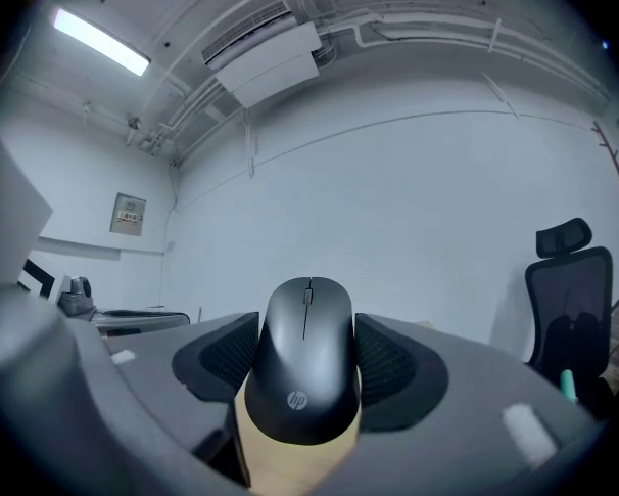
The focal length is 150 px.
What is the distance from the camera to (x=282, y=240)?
1136 millimetres

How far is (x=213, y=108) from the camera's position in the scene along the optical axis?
1.333m

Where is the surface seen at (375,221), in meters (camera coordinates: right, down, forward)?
(0.403, -0.160, 0.896)

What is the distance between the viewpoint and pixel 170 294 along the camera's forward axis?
73.49 inches

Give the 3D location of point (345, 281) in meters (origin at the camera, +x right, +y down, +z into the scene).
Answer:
(0.223, 0.208, 0.932)

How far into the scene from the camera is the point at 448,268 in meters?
0.705

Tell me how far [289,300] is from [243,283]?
51.15 inches

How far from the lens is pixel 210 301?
4.652 feet

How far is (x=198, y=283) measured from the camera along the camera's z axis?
5.023 ft

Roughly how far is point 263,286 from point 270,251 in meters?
0.286

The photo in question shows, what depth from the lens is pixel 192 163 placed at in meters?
1.927

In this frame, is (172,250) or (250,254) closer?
(250,254)

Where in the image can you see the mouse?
(308, 341)

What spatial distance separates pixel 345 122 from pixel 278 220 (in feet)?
3.243

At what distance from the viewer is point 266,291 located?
3.779 feet

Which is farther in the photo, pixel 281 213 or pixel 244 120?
pixel 244 120

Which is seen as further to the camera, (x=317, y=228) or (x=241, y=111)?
(x=241, y=111)

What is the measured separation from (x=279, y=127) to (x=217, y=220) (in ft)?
3.835
